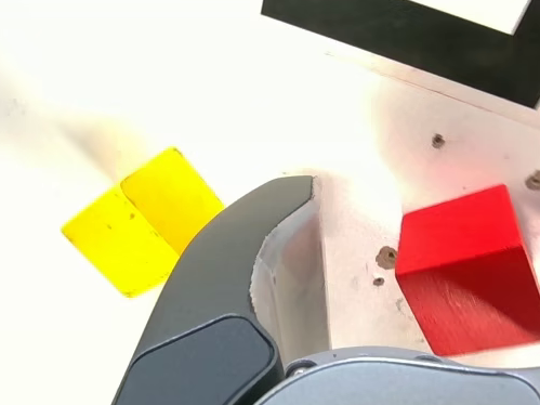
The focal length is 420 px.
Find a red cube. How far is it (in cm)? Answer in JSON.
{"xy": [472, 272], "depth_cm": 12.8}
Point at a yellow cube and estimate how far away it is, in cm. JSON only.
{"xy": [145, 220], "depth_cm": 15.0}
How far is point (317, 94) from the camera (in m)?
0.153
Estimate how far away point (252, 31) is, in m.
0.147
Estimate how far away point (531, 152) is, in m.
0.147
